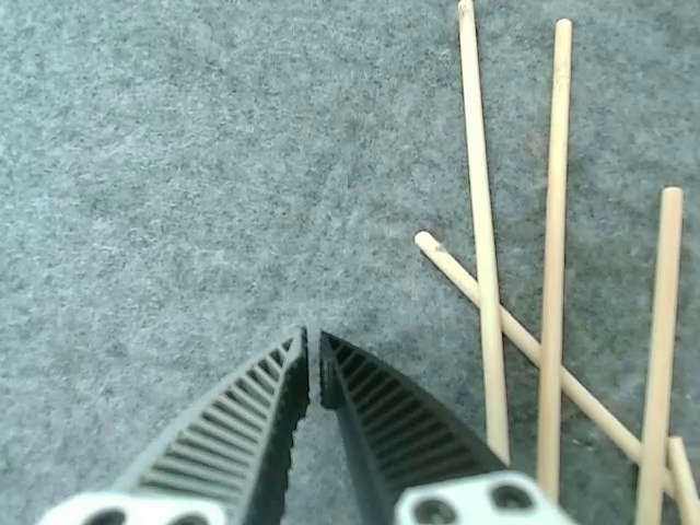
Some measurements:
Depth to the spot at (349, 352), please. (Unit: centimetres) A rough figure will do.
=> 12 cm.
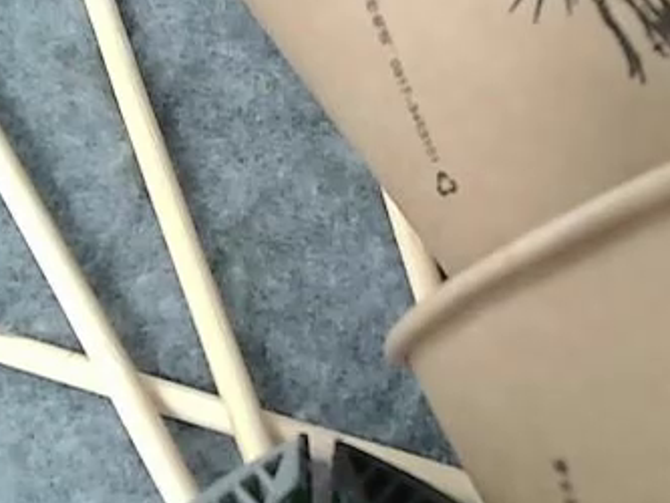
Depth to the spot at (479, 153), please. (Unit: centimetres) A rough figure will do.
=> 11 cm.
